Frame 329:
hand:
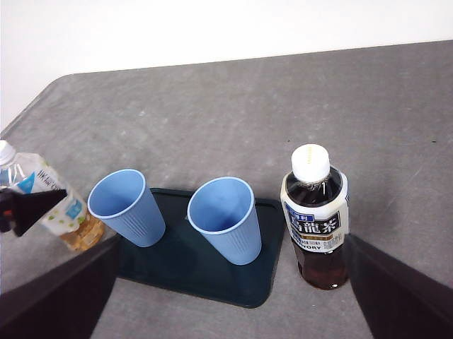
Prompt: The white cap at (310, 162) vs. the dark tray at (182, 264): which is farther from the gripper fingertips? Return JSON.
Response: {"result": "dark tray"}

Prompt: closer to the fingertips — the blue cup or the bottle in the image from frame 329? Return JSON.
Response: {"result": "bottle"}

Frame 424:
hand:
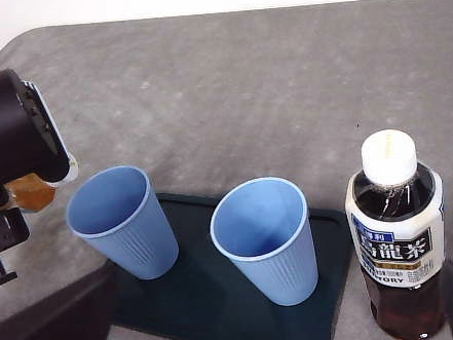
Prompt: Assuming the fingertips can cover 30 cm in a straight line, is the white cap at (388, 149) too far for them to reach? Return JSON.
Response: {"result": false}

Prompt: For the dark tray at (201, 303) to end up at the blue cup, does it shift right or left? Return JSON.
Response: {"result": "left"}

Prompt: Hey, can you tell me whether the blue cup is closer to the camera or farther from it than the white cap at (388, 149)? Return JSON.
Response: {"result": "farther"}

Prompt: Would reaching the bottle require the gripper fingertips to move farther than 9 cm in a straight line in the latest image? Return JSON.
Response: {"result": true}

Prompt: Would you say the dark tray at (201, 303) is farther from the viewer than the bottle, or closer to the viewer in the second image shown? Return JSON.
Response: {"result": "farther"}

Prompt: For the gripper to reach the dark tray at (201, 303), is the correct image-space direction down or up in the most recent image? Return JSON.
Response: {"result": "down"}

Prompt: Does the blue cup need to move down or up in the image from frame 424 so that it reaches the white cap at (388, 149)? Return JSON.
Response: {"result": "up"}

